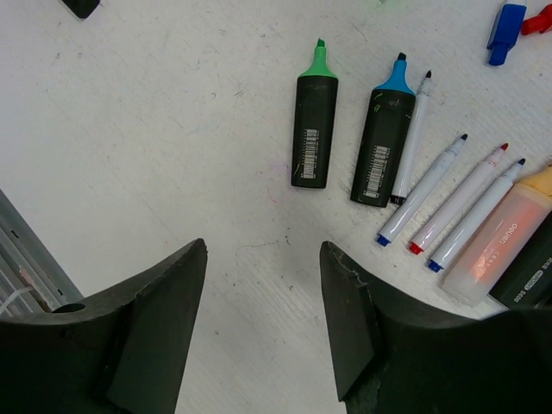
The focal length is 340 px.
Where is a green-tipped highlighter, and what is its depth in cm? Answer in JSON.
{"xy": [316, 84], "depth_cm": 21.9}
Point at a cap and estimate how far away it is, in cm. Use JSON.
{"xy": [509, 21], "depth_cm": 20.1}
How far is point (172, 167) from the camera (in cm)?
25.7
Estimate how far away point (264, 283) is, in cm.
24.1
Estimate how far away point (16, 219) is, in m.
0.30
